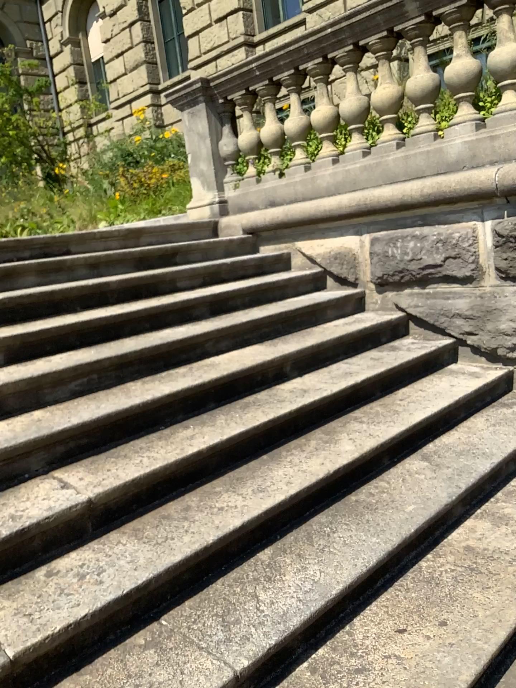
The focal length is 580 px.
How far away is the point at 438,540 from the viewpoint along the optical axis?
2090 mm

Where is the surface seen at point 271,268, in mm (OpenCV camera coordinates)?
(101, -467, 3979)

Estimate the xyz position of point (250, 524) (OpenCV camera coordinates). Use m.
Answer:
(-0.02, 0.61, 1.87)

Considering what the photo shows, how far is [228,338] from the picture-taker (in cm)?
312

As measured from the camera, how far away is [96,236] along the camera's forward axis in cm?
383

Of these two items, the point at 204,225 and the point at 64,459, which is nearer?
the point at 64,459

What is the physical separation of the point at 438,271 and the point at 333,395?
1083mm

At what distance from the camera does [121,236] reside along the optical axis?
12.8ft

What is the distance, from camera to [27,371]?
2.41 m

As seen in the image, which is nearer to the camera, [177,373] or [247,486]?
[247,486]

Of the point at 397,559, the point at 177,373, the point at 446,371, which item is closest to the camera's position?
the point at 397,559

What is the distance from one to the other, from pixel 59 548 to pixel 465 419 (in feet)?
6.49

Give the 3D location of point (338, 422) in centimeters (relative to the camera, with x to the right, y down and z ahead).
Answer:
(37, 39, 262)

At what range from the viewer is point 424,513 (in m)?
2.05

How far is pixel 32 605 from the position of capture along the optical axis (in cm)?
148

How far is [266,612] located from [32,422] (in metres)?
1.07

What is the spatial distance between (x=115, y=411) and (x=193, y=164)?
3.22 metres

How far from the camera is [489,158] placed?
3127 millimetres

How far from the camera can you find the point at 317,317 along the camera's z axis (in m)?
3.59

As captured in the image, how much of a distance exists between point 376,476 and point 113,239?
95.5 inches

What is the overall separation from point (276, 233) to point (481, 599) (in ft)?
9.01

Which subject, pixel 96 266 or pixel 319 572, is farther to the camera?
pixel 96 266

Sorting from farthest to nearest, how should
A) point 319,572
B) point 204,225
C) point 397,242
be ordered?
1. point 204,225
2. point 397,242
3. point 319,572
